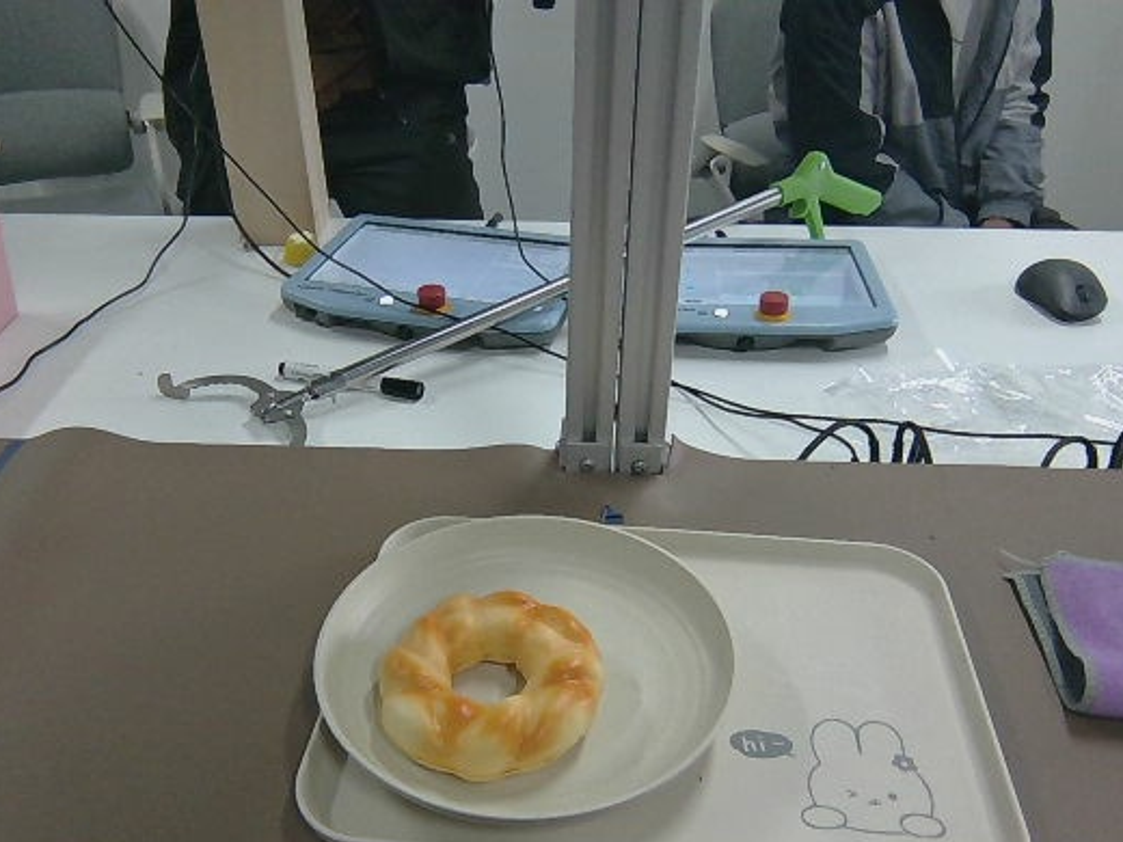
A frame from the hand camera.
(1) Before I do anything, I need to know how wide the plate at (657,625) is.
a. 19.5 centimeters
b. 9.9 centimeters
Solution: a. 19.5 centimeters
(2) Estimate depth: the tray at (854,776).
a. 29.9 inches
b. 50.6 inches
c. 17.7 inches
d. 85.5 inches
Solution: c. 17.7 inches
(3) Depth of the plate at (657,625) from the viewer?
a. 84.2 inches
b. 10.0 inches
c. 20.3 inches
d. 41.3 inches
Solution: c. 20.3 inches
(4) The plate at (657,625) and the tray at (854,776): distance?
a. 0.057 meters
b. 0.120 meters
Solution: b. 0.120 meters
